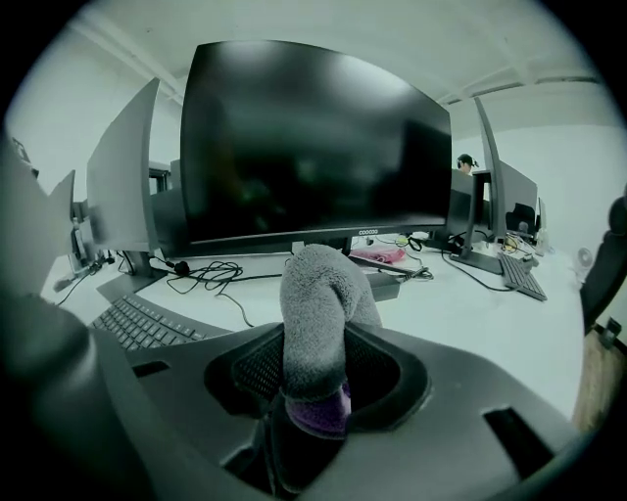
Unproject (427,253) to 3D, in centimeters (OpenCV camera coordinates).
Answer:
(39.8, 1.0, 45.1)

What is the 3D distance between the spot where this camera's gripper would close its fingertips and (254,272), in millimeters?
289

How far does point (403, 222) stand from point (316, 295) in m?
0.300

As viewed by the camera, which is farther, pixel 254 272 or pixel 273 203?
pixel 254 272

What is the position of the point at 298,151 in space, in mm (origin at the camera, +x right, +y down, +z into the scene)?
(-25, -148, 194)

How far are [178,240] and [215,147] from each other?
1.411ft

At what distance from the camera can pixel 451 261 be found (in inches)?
14.80

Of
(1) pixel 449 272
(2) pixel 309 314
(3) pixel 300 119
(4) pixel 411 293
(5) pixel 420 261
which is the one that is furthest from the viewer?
(5) pixel 420 261

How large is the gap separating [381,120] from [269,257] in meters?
0.442

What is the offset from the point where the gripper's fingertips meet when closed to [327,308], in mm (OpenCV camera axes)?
(14, -20, -26)

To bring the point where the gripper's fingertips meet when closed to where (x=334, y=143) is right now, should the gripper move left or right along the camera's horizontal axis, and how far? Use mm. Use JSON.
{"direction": "right", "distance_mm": 38}

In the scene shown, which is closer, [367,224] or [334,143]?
[334,143]

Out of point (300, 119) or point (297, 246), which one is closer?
point (300, 119)

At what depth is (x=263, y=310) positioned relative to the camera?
222mm

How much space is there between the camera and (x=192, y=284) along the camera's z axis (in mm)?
287

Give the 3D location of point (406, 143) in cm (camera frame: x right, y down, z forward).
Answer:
(18.8, -22.3, 23.8)

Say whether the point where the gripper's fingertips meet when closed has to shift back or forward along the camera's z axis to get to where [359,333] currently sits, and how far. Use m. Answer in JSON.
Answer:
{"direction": "back", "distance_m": 0.032}

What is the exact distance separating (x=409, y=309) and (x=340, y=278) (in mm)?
196

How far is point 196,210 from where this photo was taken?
178mm

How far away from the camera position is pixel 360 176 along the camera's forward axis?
235 millimetres

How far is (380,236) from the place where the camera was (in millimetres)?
654

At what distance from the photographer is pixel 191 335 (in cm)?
13.0

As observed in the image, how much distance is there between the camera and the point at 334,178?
0.224 m

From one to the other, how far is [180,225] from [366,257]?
1.931 feet

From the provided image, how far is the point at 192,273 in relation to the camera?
0.336m

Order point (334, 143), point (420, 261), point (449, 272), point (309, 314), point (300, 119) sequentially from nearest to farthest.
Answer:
point (309, 314) < point (300, 119) < point (334, 143) < point (449, 272) < point (420, 261)
